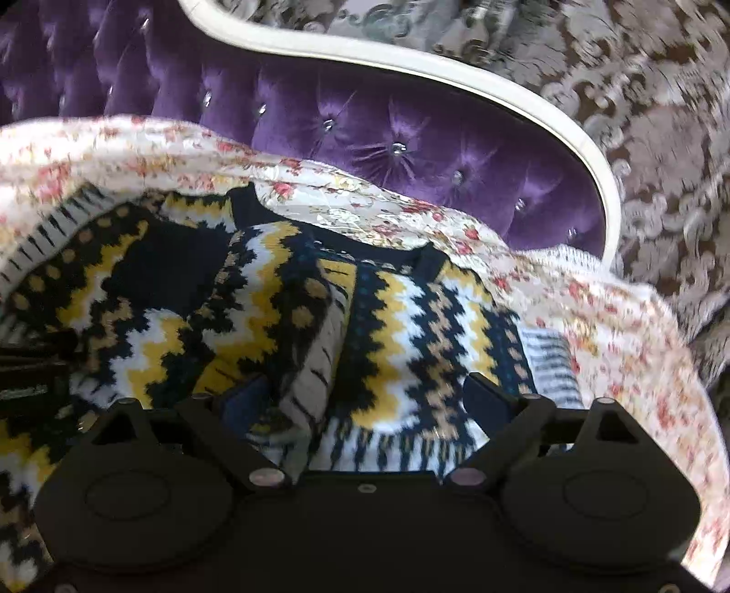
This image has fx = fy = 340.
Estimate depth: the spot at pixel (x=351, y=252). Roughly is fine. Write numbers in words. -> eleven inches
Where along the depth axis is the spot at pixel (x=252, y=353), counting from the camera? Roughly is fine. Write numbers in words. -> six inches
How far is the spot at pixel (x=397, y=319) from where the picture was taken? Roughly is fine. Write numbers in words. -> nine inches
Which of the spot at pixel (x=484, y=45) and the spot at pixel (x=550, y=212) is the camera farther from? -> the spot at pixel (x=550, y=212)
